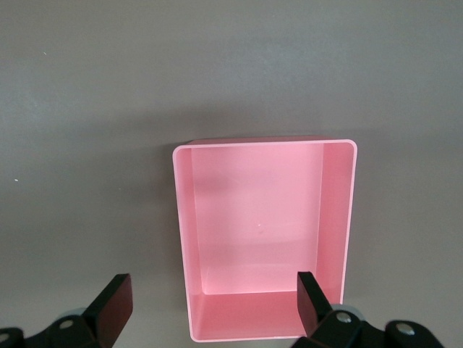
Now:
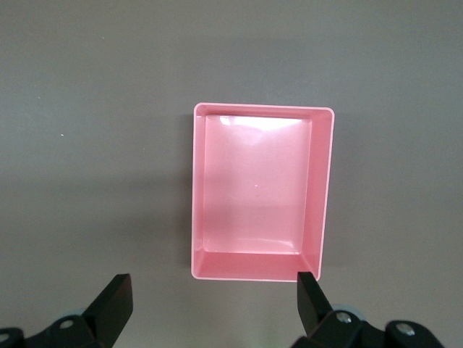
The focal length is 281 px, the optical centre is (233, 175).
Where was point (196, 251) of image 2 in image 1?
[194, 307]
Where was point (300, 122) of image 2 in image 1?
[309, 144]
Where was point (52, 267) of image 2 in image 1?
[34, 322]
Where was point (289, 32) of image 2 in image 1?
[291, 29]
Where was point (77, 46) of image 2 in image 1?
[13, 67]
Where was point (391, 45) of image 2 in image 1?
[428, 37]
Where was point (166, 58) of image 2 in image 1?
[132, 76]
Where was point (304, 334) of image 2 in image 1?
on the gripper
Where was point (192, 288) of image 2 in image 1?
hidden
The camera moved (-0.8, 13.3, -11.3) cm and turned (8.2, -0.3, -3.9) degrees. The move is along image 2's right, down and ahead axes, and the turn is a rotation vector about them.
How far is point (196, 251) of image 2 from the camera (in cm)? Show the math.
Same point in image 1: (194, 307)
Lens distortion: small
Without the rotation = (194, 307) rotated by (-8.2, 0.3, 3.9) degrees = (181, 357)
Disparity in y = 357 - 251 = 106 px
Pixels from centre = 357 - 175 = 182 px
Depth = (focal length · move down - pixels from centre · move ahead) / disparity = (281 · 13.3 - 182 · (-11.3)) / 106 = (3737.3 - (-2056.6)) / 106 = 5793.9 / 106 = 54.7 cm
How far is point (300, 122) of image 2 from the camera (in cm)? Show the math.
Same point in image 1: (309, 144)
Lens distortion: small
Without the rotation = (309, 144) rotated by (-8.2, 0.3, 3.9) degrees = (311, 190)
Disparity in y = 190 - 122 = 68 px
Pixels from centre = 190 - 175 = 15 px
Depth = (focal length · move down - pixels from centre · move ahead) / disparity = (281 · 13.3 - 15 · (-11.3)) / 68 = (3737.3 - (-169.5)) / 68 = 3906.8 / 68 = 57.5 cm
